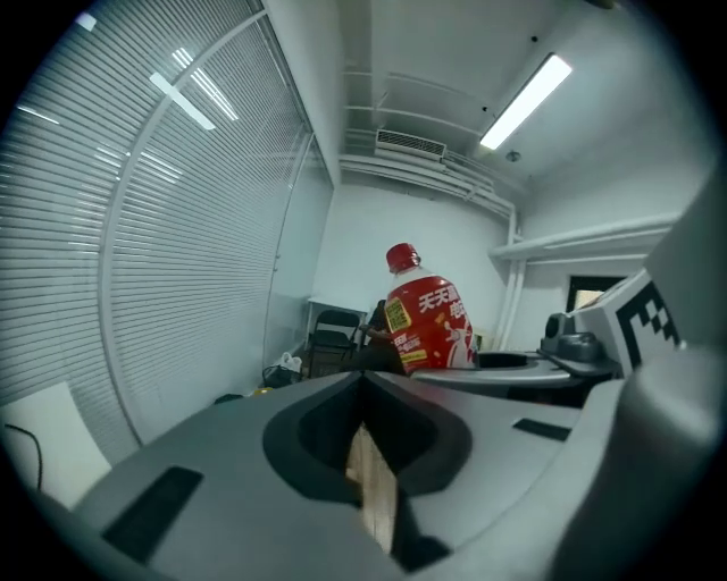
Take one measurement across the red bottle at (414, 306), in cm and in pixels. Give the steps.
Physical size ≈ 6.0 cm
Edges: (384, 309), (463, 303)
Size in pixels = √((463 - 384)² + (309 - 303)²) = 79 px
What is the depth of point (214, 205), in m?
0.561
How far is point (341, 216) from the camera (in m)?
2.212
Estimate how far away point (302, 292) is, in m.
1.914
